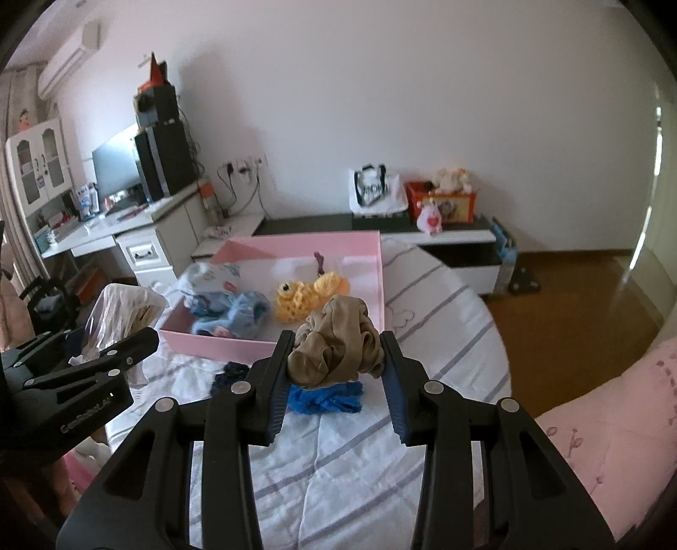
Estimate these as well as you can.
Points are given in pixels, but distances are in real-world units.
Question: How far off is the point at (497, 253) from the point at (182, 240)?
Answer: 1.71 m

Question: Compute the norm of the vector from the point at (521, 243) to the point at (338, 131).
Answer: 1.48 m

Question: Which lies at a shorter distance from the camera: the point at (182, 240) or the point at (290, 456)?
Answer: the point at (290, 456)

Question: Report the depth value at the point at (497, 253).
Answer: 1.24 m

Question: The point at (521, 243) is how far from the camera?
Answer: 1.55 m

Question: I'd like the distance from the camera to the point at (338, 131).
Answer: 1.24 m

